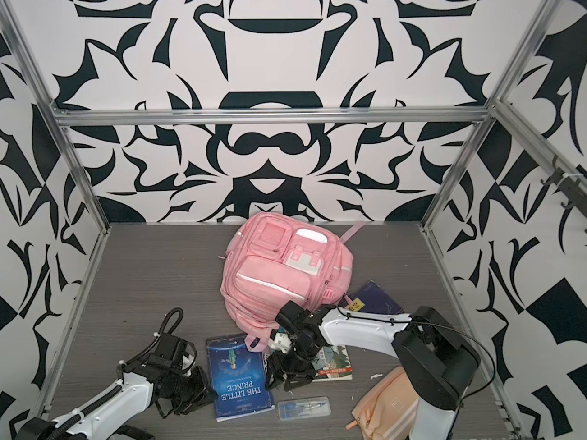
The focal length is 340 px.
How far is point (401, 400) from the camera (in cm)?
83.4
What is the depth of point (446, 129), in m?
1.003
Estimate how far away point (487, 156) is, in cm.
101.4
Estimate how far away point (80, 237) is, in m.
1.127
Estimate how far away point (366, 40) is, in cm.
83.3
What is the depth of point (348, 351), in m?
0.928
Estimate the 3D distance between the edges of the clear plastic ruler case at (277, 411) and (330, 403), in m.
0.131
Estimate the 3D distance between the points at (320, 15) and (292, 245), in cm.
61.0
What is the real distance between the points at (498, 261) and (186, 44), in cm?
99.5
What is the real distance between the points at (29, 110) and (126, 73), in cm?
27.6
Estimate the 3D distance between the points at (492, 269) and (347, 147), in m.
0.546
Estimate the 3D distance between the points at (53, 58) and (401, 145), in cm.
99.1
